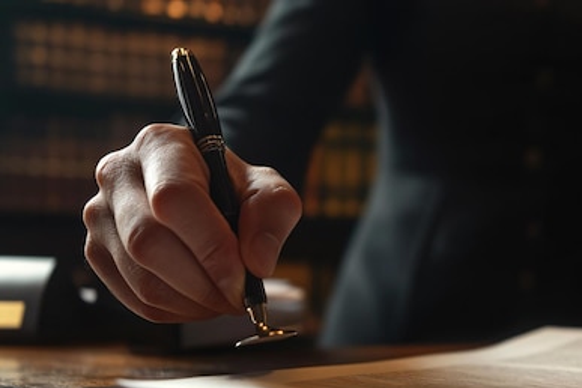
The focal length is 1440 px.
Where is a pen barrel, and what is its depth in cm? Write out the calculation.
Position in the image: (227, 205)
Edges: (208, 139), (257, 304)
Apparent span = √((257 - 208)² + (304 - 139)²) = 172 px
Physical span ≈ 9.0 cm
Depth = focal length × physical span / apparent span = 1440 × 9.0 / 172 = 75.3 cm
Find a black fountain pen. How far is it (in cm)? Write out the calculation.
Position in the image: (220, 175)
Edges: (181, 48), (268, 340)
Apparent span = √((268 - 181)² + (340 - 48)²) = 305 px
Physical span ≈ 16.0 cm
Depth = focal length × physical span / apparent span = 1440 × 16.0 / 305 = 75.5 cm
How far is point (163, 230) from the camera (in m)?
0.725
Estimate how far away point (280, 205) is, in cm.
74.2
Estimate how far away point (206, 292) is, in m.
0.742
